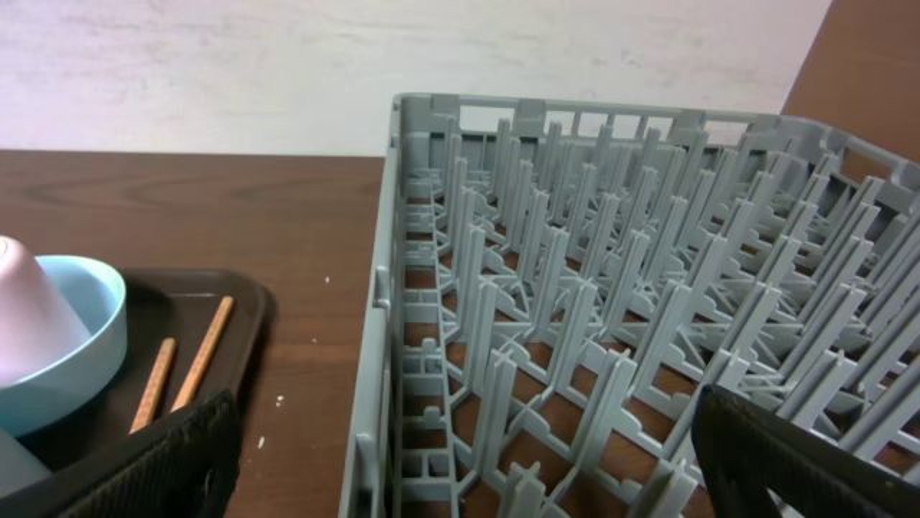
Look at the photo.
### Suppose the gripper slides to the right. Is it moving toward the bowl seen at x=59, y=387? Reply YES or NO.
NO

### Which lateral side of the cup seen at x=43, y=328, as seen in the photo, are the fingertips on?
Right

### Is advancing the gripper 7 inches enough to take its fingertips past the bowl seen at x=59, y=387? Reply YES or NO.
YES

